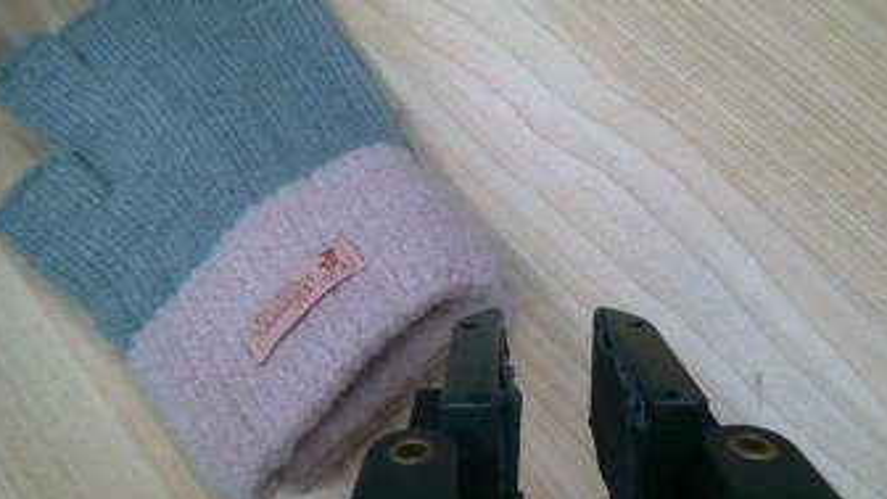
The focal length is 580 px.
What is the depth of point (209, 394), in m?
0.123
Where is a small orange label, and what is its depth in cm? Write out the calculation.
Pixel: (331, 267)
Endpoints: (248, 346), (351, 248)
Size in the image = sqrt((351 - 248)**2 + (346 - 248)**2) = 142 px
Real size ~ 3.1 cm
Distance = focal length * real size / size in the image = 580 * 3.1 / 142 = 12.7 cm
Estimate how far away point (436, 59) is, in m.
0.182
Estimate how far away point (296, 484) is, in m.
0.137
